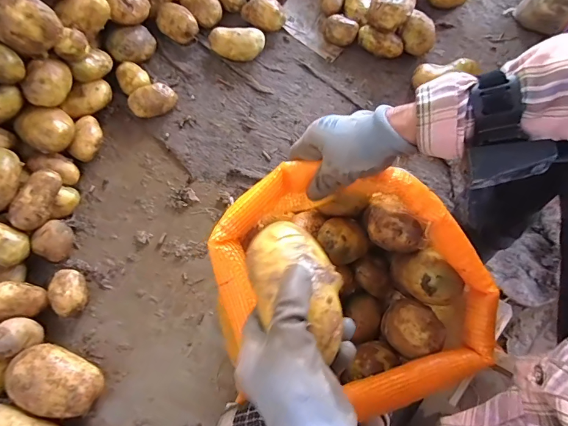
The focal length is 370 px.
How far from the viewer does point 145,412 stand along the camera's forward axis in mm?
555

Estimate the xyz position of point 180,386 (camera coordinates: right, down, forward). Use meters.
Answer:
(-0.157, 0.264, 0.569)

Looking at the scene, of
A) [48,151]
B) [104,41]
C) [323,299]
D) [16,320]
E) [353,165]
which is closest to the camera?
[323,299]

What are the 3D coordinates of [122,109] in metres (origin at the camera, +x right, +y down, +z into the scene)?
(-0.310, -0.199, 0.719)

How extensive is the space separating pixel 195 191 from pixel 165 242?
10.4 cm

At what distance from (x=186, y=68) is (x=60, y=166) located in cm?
30.4

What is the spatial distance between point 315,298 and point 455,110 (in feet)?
0.641

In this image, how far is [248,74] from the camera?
2.437ft

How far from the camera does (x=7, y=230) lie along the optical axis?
1.859ft

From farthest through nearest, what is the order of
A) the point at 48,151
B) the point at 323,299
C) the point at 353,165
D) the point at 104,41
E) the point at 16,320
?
the point at 104,41 > the point at 48,151 > the point at 16,320 > the point at 353,165 > the point at 323,299

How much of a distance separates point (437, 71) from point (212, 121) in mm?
438

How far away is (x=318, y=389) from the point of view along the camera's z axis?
0.237 meters

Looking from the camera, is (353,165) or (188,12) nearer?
(353,165)

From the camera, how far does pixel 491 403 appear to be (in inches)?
14.33

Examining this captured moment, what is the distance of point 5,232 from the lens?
0.564 meters

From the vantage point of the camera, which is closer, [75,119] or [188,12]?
[75,119]

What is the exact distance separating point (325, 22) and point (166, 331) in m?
0.669

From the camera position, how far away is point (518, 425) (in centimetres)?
33.8

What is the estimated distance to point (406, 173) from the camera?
0.397m

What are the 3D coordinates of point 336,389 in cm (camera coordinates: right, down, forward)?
(3.5, 11.9, 25.0)

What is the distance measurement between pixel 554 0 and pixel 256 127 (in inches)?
24.39

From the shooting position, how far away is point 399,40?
72.7cm

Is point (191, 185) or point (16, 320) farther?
point (191, 185)
